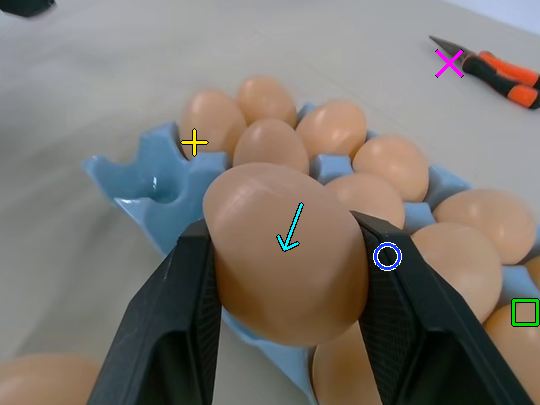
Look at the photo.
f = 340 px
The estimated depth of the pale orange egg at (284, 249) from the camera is 73 mm.
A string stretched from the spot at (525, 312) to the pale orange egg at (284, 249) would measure 118 mm.
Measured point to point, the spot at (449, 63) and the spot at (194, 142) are 344 mm apart.
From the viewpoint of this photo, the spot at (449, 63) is 395 mm away.
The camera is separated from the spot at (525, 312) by 132 mm.
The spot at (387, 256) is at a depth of 69 mm.
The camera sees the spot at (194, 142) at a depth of 199 mm.
